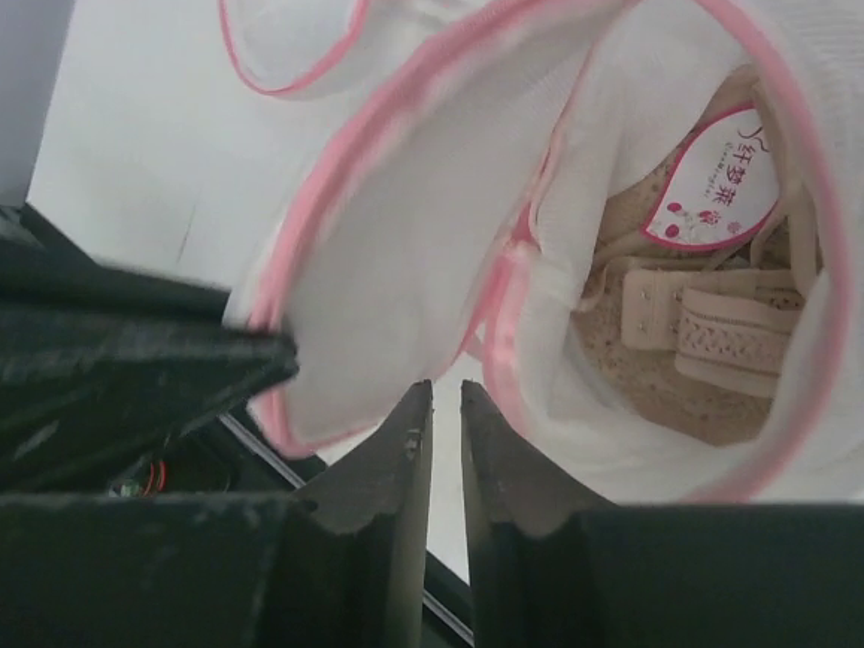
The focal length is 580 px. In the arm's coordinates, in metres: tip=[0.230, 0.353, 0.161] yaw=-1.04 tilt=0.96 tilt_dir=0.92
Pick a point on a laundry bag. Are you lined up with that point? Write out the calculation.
Laundry bag: at (302, 23)
Going straight down, the gripper lands at: (593, 356)
Gap right in the picture ~ -0.173 m
Gap up in the picture ~ 0.195 m
Picture right, in the arm's axes = (cos(yaw), sin(yaw)) = (cos(-1.04), sin(-1.04)) = (0.506, -0.862)
Picture up, in the arm's axes = (-sin(yaw), cos(yaw)) = (0.862, 0.506)
Move = gap right * picture right + gap up * picture up = -0.173 * (0.506, -0.862) + 0.195 * (0.862, 0.506) = (0.081, 0.248) m
Goal = tip + move = (0.230, 0.353) + (0.081, 0.248) = (0.311, 0.601) m
Length of the move = sqrt(0.081**2 + 0.248**2) = 0.261 m
Lined up (within 0.02 m)? 0.261 >= 0.02, so no
